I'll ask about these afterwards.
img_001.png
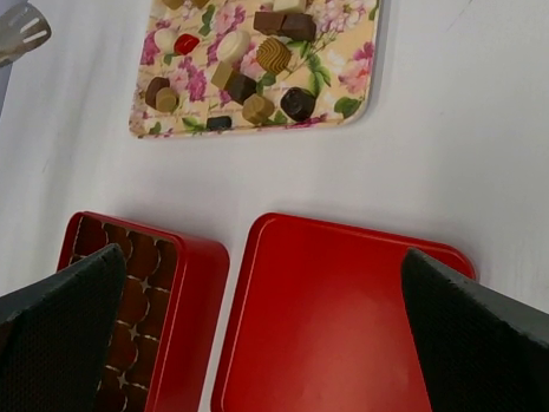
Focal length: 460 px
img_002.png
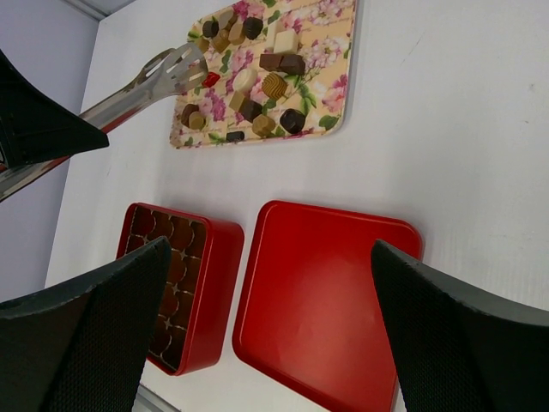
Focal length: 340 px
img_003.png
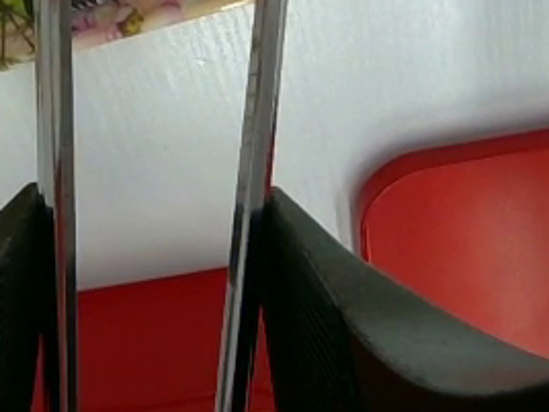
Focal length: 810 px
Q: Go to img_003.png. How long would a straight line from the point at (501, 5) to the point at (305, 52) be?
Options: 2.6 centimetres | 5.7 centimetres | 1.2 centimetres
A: 5.7 centimetres
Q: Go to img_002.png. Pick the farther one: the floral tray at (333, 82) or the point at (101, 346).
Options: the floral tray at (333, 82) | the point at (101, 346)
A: the floral tray at (333, 82)
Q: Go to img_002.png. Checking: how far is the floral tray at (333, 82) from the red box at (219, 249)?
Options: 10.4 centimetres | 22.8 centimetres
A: 22.8 centimetres
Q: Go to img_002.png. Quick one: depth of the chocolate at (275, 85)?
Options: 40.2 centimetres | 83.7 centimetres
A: 40.2 centimetres
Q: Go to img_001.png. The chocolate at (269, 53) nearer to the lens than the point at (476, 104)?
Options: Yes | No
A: No
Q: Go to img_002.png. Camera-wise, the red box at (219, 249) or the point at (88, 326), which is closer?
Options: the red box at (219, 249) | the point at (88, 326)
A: the point at (88, 326)
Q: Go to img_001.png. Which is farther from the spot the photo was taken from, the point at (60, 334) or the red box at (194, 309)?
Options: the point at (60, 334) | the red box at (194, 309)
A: the red box at (194, 309)
